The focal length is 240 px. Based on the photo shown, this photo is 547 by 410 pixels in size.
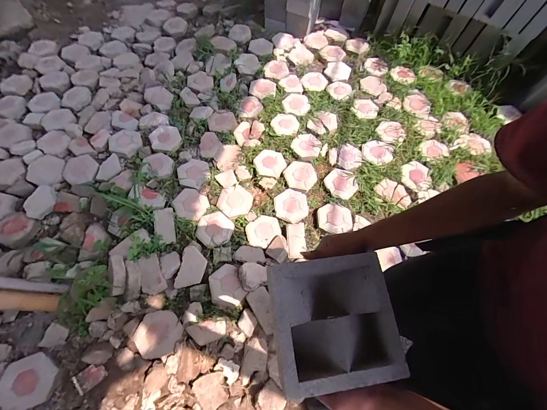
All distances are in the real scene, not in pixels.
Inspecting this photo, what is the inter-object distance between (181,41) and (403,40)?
1.911m

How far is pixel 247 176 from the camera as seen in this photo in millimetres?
1597

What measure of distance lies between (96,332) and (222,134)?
4.291 ft

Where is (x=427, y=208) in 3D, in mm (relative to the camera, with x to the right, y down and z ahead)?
(282, 7, 447)

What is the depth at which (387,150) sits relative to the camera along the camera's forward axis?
1682mm

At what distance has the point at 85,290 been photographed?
116.8 cm

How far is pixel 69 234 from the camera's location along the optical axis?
139.5 centimetres

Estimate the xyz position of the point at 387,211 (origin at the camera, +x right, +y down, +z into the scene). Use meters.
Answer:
(0.697, 0.040, 1.491)

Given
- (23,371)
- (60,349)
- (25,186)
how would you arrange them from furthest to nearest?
1. (25,186)
2. (60,349)
3. (23,371)

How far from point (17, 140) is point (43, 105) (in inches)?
12.89

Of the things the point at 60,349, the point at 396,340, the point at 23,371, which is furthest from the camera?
the point at 60,349

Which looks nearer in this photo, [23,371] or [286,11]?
[23,371]

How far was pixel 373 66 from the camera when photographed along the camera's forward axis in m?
2.098

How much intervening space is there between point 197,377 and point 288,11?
2.626 meters

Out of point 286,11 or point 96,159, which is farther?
point 286,11

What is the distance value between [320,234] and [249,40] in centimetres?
172.4

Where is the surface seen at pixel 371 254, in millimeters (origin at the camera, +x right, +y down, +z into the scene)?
(179, 91, 446)

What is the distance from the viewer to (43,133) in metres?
1.695

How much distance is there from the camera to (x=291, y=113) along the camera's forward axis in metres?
1.795

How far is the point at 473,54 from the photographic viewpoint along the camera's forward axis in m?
1.993

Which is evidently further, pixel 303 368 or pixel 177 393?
pixel 177 393

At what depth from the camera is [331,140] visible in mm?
1727

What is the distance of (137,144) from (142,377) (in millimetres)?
1370
